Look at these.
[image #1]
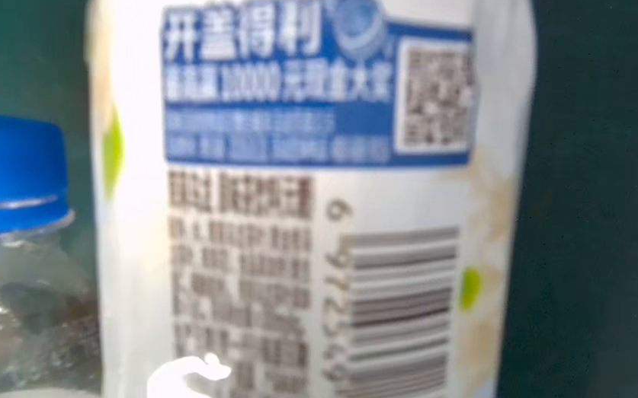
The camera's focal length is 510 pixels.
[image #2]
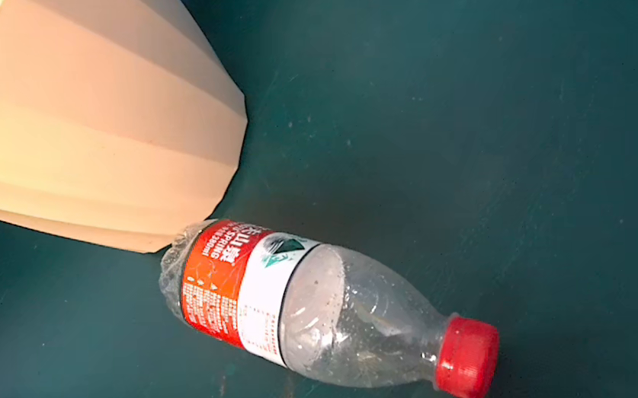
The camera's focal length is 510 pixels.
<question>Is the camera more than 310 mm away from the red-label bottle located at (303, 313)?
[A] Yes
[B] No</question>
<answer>B</answer>
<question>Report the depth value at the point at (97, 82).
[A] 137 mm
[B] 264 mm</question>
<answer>B</answer>
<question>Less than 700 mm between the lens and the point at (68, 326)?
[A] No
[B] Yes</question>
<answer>B</answer>
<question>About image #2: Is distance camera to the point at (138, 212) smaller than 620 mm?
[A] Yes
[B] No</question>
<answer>A</answer>
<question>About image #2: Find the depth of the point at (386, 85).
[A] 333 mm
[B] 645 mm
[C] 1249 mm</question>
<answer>A</answer>
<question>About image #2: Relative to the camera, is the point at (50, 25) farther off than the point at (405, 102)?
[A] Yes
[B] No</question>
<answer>B</answer>
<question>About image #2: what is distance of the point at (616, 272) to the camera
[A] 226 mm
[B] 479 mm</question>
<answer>A</answer>
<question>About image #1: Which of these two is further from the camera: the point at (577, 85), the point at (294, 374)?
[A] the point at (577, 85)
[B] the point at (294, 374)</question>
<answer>A</answer>
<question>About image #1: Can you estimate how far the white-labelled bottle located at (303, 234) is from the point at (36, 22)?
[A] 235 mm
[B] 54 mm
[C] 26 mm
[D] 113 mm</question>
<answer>D</answer>
